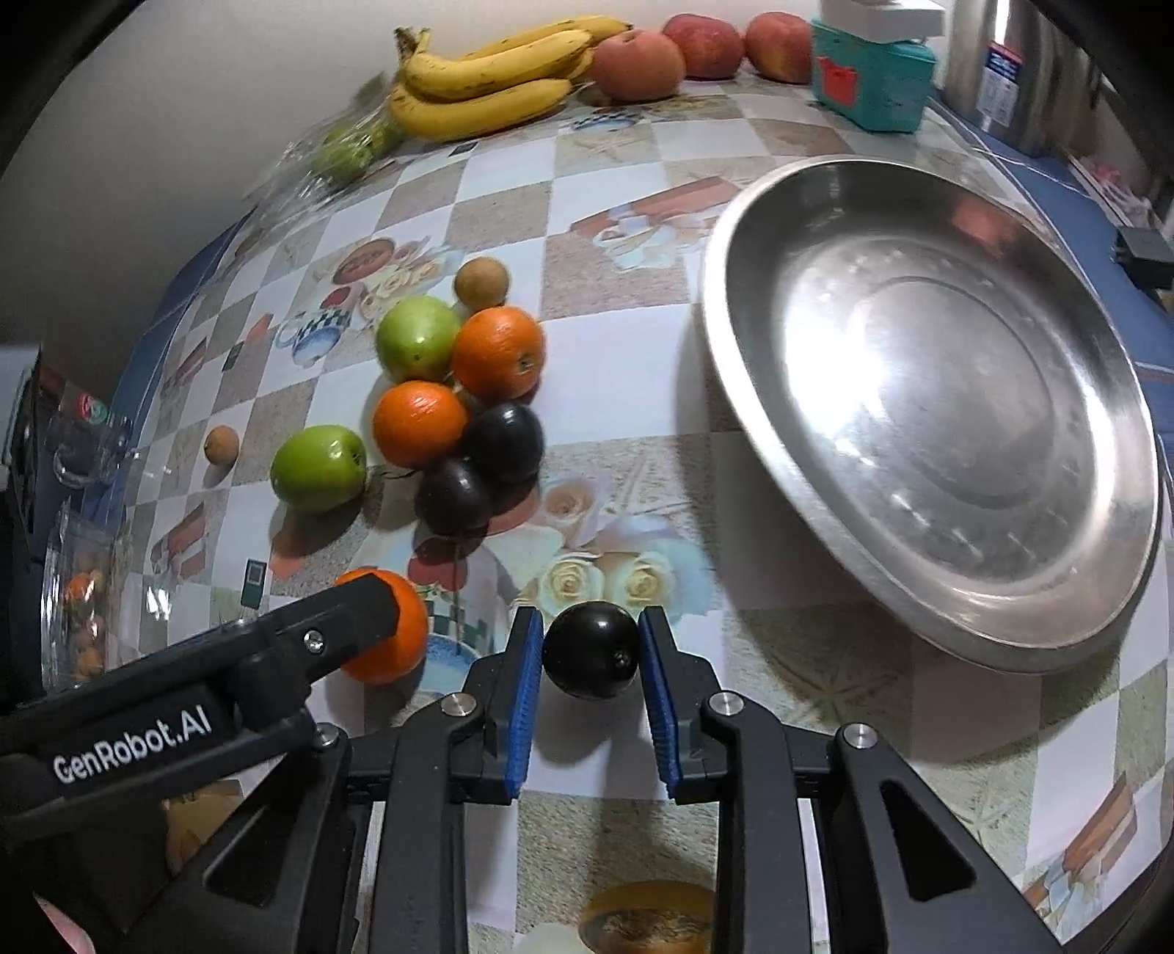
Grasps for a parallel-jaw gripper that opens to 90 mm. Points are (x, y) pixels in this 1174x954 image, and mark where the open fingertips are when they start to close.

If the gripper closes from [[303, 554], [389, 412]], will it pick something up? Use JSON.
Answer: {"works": true}

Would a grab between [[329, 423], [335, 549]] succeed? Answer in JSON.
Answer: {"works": true}

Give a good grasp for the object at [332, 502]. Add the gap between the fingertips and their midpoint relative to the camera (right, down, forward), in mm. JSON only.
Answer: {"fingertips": [[310, 537], [364, 420]], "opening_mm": 58, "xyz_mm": [-111, -12, 179]}

